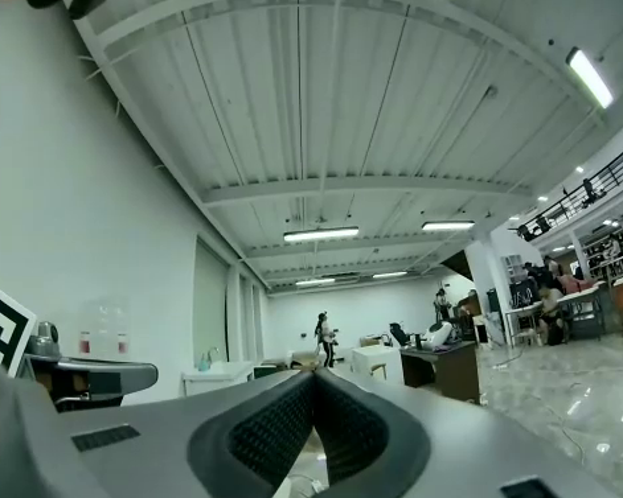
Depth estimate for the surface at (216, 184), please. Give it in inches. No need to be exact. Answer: 89 in
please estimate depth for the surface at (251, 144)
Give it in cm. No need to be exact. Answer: 186 cm
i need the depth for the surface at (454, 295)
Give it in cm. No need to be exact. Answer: 484 cm
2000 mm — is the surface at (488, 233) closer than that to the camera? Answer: no
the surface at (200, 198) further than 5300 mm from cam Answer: no
